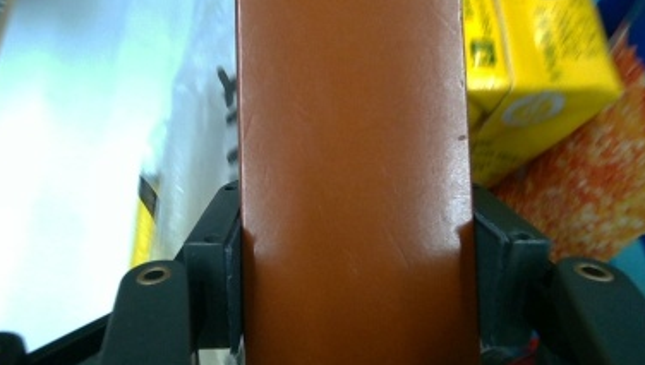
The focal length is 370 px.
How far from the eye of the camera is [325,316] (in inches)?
2.90

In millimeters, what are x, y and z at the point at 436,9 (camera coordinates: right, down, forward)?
(23, -35, 75)

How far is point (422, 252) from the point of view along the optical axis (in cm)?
7.5

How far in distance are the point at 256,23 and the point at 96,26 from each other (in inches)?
7.83

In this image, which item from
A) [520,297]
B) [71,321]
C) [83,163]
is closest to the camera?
[520,297]

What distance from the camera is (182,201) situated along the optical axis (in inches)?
5.38

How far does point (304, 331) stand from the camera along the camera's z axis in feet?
0.242

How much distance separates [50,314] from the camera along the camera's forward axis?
0.163 metres

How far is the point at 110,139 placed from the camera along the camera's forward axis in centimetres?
19.4

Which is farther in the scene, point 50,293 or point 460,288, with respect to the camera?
point 50,293

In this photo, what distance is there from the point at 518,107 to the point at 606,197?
39 millimetres

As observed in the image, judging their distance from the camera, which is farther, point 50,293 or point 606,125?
point 50,293

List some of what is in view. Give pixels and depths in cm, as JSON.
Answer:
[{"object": "yellow carton", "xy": [525, 76], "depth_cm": 9.0}, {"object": "brown box", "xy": [350, 144], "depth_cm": 7.4}, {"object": "orange-speckled packet", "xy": [589, 185], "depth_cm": 11.1}]

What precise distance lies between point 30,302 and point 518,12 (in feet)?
0.715

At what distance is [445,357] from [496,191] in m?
0.099

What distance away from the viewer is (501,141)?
11.4cm

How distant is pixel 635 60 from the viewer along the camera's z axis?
0.314 ft

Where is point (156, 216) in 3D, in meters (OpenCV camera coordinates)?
(-0.060, 0.013, 0.135)
